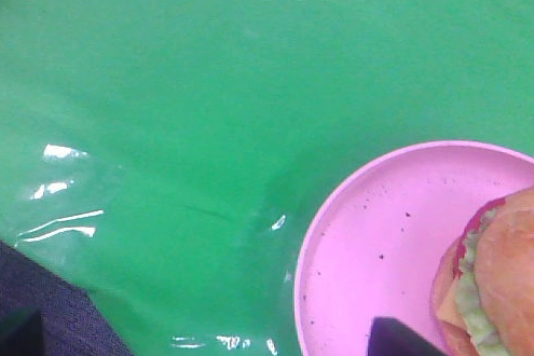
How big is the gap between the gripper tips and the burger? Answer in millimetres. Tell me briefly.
From the end effector fingertips to the burger it is 206 mm.

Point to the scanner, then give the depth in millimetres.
I can't find the scanner in this picture.

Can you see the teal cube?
No.

